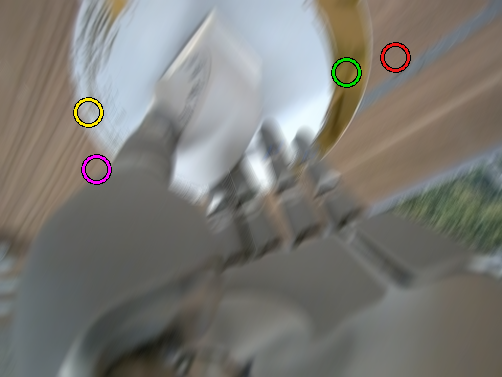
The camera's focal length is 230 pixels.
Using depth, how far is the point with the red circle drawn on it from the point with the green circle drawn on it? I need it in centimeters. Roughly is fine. 5 centimeters
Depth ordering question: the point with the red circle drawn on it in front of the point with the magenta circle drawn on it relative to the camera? Yes
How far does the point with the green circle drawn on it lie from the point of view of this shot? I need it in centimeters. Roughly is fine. 22 centimeters
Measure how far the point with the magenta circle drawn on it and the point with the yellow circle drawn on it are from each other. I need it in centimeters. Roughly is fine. 9 centimeters
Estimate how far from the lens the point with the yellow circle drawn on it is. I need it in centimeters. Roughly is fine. 20 centimeters
